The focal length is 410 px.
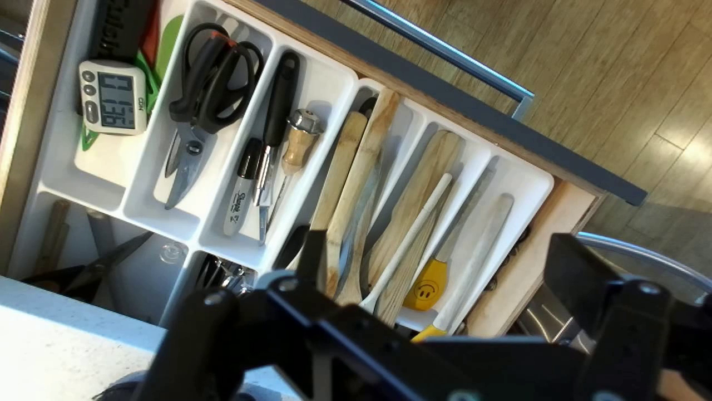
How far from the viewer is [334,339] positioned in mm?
88

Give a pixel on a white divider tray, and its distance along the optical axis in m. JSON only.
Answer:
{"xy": [112, 178], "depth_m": 0.517}

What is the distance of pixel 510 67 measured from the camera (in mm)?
1380

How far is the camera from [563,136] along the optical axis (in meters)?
1.478

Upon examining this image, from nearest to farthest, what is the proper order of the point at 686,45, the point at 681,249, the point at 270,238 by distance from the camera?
1. the point at 270,238
2. the point at 686,45
3. the point at 681,249

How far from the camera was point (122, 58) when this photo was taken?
453 millimetres

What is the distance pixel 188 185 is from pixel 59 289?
8.04 inches

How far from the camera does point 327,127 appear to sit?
482 mm

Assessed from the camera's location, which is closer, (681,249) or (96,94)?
(96,94)

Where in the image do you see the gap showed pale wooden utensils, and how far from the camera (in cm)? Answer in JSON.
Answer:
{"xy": [428, 178], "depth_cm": 52.8}

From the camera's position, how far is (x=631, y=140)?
150.4 cm

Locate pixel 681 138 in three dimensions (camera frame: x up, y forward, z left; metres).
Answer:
(0.236, 1.518, -1.202)

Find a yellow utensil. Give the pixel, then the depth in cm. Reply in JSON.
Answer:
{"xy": [426, 287], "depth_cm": 60.2}

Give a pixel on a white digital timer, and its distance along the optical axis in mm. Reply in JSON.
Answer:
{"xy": [113, 97], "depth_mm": 457}

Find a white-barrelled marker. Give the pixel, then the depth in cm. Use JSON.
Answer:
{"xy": [240, 192], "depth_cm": 52.4}

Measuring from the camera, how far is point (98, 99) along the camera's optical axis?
45.3cm

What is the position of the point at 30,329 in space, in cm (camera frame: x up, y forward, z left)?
(-13.0, 41.3, 33.1)

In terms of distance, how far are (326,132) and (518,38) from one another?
3.709 ft

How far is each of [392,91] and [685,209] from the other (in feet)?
5.704

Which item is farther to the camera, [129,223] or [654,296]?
[129,223]

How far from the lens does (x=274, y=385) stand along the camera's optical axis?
1.536ft

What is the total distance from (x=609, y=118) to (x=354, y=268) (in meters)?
1.362
